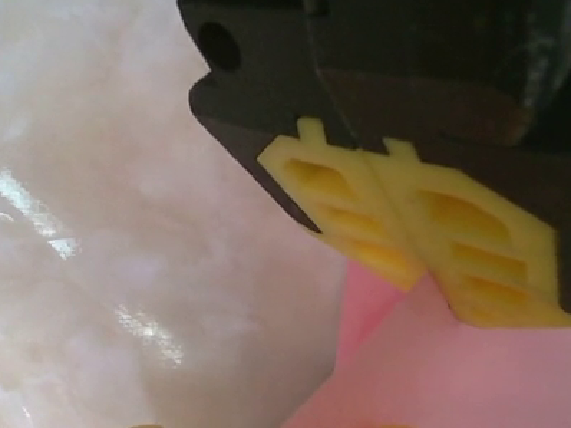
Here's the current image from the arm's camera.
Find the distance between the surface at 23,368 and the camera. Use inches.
5.6 in or so.

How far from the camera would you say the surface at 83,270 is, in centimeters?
The camera is 15.3 cm from the surface at 83,270.

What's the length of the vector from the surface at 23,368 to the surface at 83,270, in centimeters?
Best guess: 3.0 cm.

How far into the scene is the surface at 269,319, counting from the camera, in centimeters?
Somewhere near 15.7 cm.

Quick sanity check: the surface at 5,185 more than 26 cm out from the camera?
No

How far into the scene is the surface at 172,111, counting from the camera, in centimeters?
Looks like 17.0 cm.

